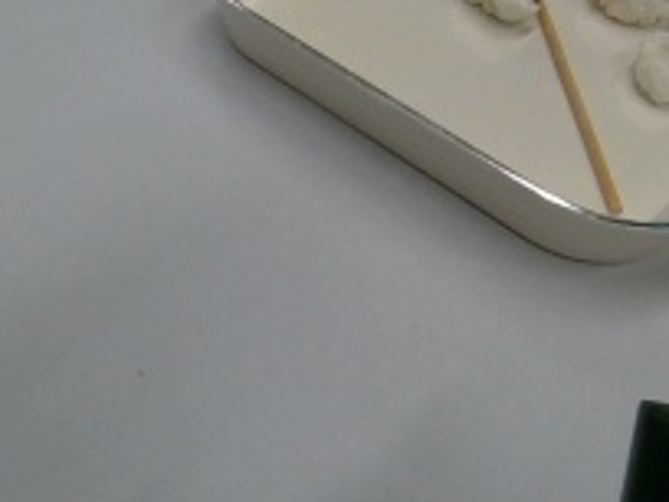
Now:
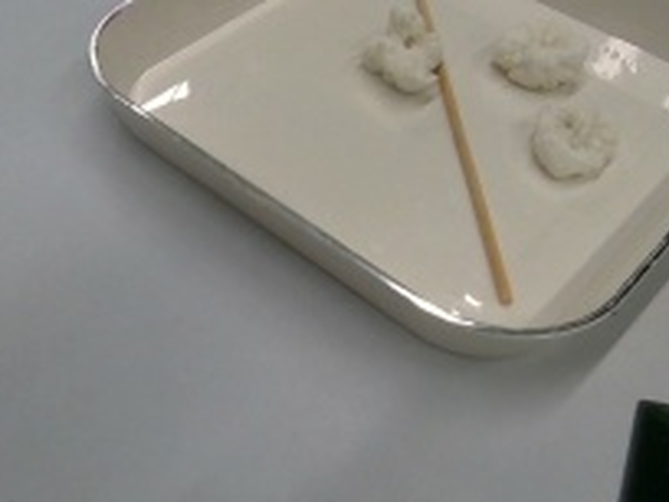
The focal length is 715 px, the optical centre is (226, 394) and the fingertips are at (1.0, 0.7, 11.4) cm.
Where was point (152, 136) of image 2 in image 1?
[266, 45]
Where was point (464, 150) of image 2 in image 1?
[566, 75]
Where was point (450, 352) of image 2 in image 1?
[563, 257]
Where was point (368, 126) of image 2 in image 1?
[472, 52]
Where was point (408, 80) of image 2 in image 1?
[510, 8]
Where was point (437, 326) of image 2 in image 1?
[559, 220]
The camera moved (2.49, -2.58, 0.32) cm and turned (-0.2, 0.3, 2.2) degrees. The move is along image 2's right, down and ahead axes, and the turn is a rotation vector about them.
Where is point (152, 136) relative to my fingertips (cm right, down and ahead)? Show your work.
In image 1: (266, 45)
Lens distortion: small
With the camera's turn undone = (266, 45) rotated by (0.2, -0.3, -2.2) degrees = (249, 41)
Shift in x = 249 - 152 = 97 px
Pixels from centre = 249 - 226 = 23 px
Depth = (focal length × move right - pixels from centre × move ahead) / shift = (715 × 2.49 - 23 × 0.32) / 97 = (1780.35 - 7.36) / 97 = 1772.99 / 97 = 18.3 cm
Right of the camera = (x - centre x) × depth / focal length = (152 - 226) × 18.3 / 715 = -1.9 cm
Down from the camera = (y - centre y) × depth / focal length = (136 - 394) × 18.3 / 715 = -6.6 cm
From the fingertips = (right, down, depth) - fingertips = (-1.9, -6.6, 18.3) - (1.0, 0.7, 11.4) = (-2.9, -7.3, 6.9) cm
Between the fingers? no
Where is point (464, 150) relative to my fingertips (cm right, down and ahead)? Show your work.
In image 1: (566, 75)
Lens distortion: small
With the camera's turn undone = (566, 75) rotated by (0.2, -0.3, -2.2) degrees = (549, 60)
Shift in y = 60 - 150 = -90 px
Pixels from centre = 60 - 394 = -334 px
Depth = (focal length × move down - pixels from centre × move ahead) / shift = (715 × (-2.58) - (-334) × 0.32) / (-90) = (-1844.7 - (-106.88)) / (-90) = -1737.82 / (-90) = 19.3 cm
Right of the camera = (x - centre x) × depth / focal length = (464 - 226) × 19.3 / 715 = 6.4 cm
Down from the camera = (y - centre y) × depth / focal length = (150 - 394) × 19.3 / 715 = -6.6 cm
From the fingertips = (right, down, depth) - fingertips = (6.4, -6.6, 19.3) - (1.0, 0.7, 11.4) = (5.4, -7.3, 7.9) cm
Between the fingers? no
